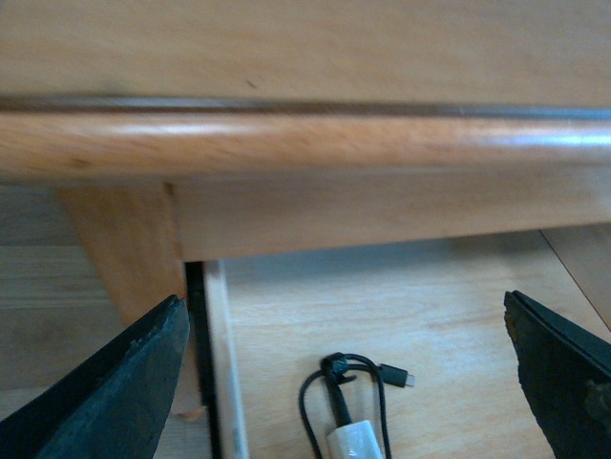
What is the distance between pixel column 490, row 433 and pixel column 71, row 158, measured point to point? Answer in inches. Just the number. 13.1
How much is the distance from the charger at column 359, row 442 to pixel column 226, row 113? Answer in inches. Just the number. 8.4
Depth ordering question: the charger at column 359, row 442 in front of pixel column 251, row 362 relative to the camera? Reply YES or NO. YES.
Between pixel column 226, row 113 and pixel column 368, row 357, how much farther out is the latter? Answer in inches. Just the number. 7.4
